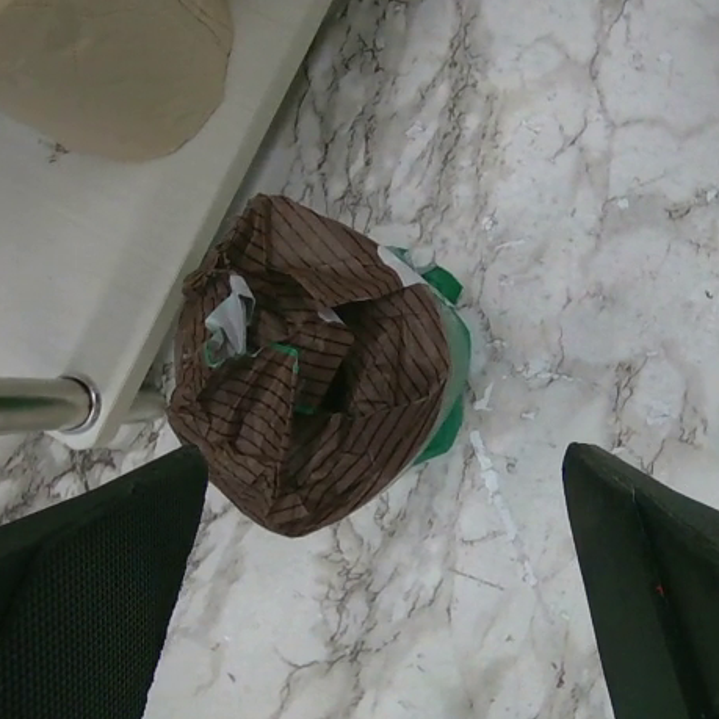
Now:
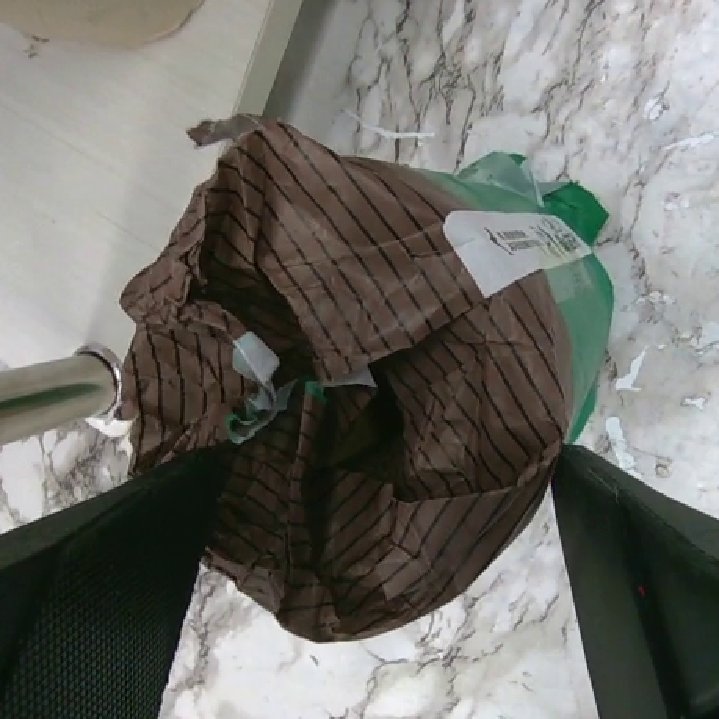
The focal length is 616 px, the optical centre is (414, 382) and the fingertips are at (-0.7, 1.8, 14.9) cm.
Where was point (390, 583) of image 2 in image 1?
[342, 480]
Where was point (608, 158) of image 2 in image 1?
[461, 253]
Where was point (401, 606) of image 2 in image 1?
[348, 497]
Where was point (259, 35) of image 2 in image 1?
[232, 161]
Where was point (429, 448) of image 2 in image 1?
[364, 385]
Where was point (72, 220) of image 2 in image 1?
[69, 277]
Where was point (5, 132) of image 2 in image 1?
[19, 213]
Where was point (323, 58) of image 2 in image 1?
[264, 182]
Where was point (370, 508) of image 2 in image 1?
[321, 434]
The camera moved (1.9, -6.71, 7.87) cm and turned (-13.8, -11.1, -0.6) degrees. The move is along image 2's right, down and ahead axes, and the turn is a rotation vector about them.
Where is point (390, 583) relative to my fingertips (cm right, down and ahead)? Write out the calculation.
In image 1: (342, 480)
Lens distortion: small
With the camera's turn undone = (342, 480) rotated by (13.8, 11.1, 0.6) degrees = (462, 330)
Disparity in y = 330 - 583 = -253 px
Pixels from centre = 330 - 382 = -52 px
Depth = (focal length * move down - pixels from centre * move ahead) / disparity = (616 * (-6.71) - (-52) * 7.87) / (-253) = (-4133.36 - (-409.24)) / (-253) = -3724.12 / (-253) = 14.7 cm
Right of the camera = (x - centre x) * depth / focal length = (390 - 414) * 14.7 / 616 = -0.6 cm
Down from the camera = (y - centre y) * depth / focal length = (583 - 382) * 14.7 / 616 = 4.8 cm
From the fingertips = (right, down, depth) - fingertips = (-0.6, 4.8, 14.7) - (-0.7, 1.8, 14.9) = (0.1, 3.0, -0.2) cm
Between the fingers? maybe
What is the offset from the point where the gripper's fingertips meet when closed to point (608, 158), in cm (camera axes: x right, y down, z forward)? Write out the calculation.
In image 1: (461, 253)
Lens distortion: small
With the camera's turn undone = (461, 253) rotated by (13.8, 11.1, 0.6) degrees = (597, 79)
Disparity in y = 79 - 158 = -79 px
Pixels from centre = 79 - 382 = -303 px
Depth = (focal length * move down - pixels from centre * move ahead) / disparity = (616 * (-6.71) - (-303) * 7.87) / (-79) = (-4133.36 - (-2384.61)) / (-79) = -1748.75 / (-79) = 22.1 cm
Right of the camera = (x - centre x) * depth / focal length = (608 - 414) * 22.1 / 616 = 7.0 cm
Down from the camera = (y - centre y) * depth / focal length = (158 - 382) * 22.1 / 616 = -8.0 cm
From the fingertips = (right, down, depth) - fingertips = (7.0, -8.0, 22.1) - (-0.7, 1.8, 14.9) = (7.7, -9.8, 7.2) cm
Between the fingers? no
